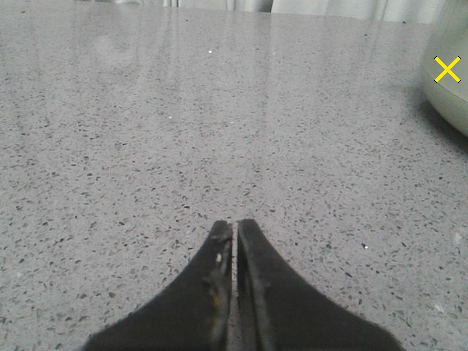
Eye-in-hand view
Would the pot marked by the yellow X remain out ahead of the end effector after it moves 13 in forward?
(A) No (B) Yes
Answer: (A) No
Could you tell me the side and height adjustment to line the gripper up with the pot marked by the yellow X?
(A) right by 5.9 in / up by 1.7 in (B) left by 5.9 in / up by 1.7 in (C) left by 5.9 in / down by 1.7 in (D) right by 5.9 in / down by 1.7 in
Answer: (A) right by 5.9 in / up by 1.7 in
